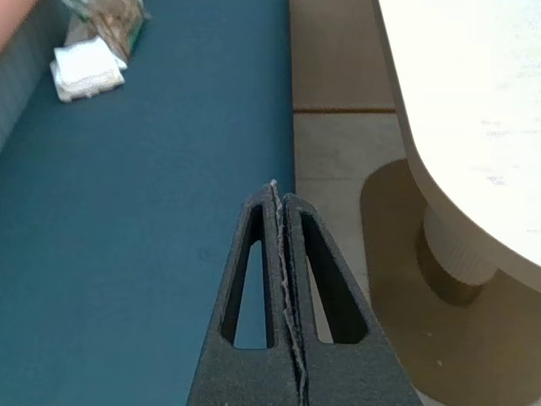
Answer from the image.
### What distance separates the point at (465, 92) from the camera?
roughly 44.2 centimeters

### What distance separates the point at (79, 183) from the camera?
roughly 84.1 centimeters

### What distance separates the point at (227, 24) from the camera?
roughly 121.9 centimeters

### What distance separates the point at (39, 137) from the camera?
roughly 92.8 centimeters

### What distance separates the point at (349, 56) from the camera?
roughly 167.2 centimeters

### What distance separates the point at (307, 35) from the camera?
roughly 161.7 centimeters

